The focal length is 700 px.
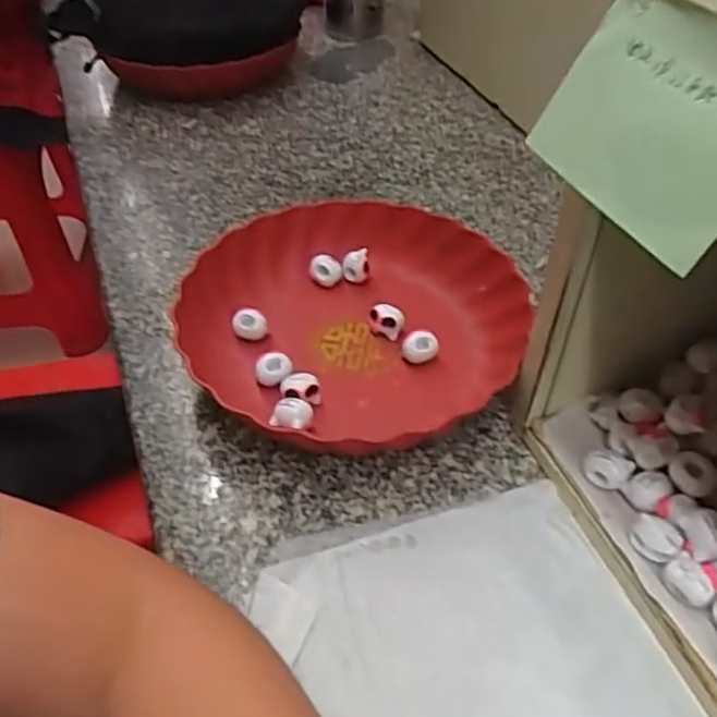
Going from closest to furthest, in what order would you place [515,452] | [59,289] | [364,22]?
[515,452], [364,22], [59,289]

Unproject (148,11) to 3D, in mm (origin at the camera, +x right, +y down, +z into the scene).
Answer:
(-266, -440, 891)

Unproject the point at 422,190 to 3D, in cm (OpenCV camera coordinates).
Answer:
(6.6, -17.5, 72.9)

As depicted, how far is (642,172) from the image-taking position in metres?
0.27

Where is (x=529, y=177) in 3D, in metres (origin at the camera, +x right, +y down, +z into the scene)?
(0.178, -0.189, 0.734)

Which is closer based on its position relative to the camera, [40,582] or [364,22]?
[40,582]

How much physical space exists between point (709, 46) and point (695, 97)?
1.7 cm

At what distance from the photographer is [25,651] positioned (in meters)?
0.27

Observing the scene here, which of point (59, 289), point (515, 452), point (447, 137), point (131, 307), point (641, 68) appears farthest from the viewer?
point (59, 289)

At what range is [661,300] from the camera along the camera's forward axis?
0.40m

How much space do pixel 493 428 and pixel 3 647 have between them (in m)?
0.32

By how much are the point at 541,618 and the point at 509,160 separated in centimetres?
52.6

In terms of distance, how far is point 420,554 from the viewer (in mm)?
407

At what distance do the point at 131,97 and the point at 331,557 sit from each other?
2.346 feet

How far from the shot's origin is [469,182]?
73.3cm

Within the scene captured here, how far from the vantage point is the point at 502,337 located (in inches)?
20.41

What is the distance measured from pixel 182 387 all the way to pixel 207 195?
0.28 m

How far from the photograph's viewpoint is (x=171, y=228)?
2.219 ft

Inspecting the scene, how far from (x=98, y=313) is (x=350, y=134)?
116.8 centimetres

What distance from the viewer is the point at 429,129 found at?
83.1 cm

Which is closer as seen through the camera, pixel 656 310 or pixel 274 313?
pixel 656 310

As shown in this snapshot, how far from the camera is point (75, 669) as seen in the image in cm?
27.0

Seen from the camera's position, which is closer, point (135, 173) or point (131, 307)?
point (131, 307)
